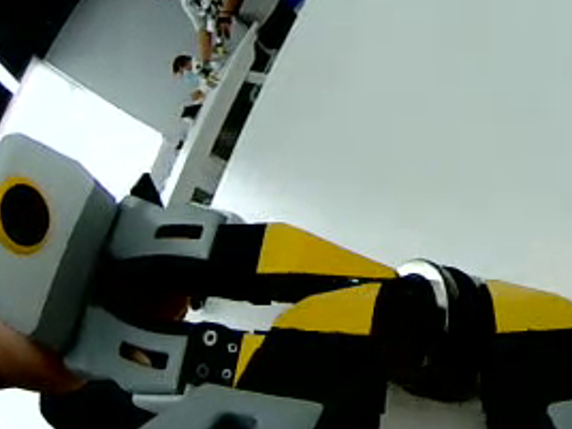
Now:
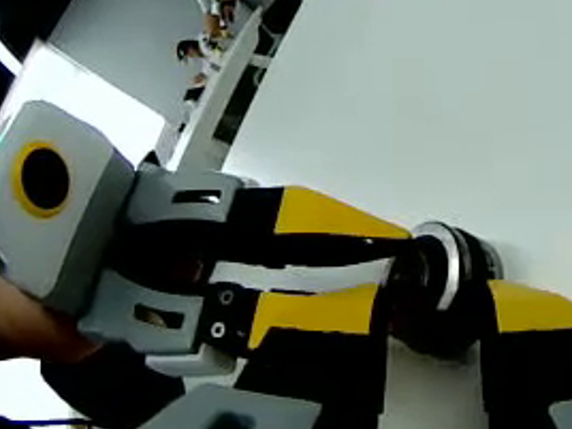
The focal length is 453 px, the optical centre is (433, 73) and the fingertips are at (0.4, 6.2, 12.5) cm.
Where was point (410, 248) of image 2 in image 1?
[397, 284]
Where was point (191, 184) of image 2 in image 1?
[174, 218]
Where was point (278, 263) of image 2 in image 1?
[264, 299]
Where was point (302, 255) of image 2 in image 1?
[286, 291]
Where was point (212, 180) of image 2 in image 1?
[195, 214]
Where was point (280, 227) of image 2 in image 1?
[263, 266]
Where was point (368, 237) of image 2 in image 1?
[352, 277]
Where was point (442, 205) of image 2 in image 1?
[431, 239]
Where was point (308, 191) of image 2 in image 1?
[291, 227]
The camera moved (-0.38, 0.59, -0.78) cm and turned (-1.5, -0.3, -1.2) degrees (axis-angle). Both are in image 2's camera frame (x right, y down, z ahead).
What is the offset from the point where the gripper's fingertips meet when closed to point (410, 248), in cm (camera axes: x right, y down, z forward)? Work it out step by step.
In image 1: (397, 284)
Lens distortion: too large to triangulate
Estimated depth ≈ 13.9 cm
Right of the camera ≈ -0.7 cm
Down from the camera ≈ 5.7 cm
Offset = (right, down, depth) - fingertips = (-0.7, 5.7, 13.9) - (0.4, 6.2, 12.5) = (-1.1, -0.5, 1.4) cm
Between the fingers? maybe
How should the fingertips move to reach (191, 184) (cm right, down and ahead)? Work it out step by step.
In image 1: (174, 218)
Lens distortion: too large to triangulate
Estimated depth ≈ 15.8 cm
Right of the camera ≈ -9.6 cm
Down from the camera ≈ 4.4 cm
Offset = (right, down, depth) - fingertips = (-9.6, 4.4, 15.8) - (0.4, 6.2, 12.5) = (-10.0, -1.8, 3.3) cm
Between the fingers? no
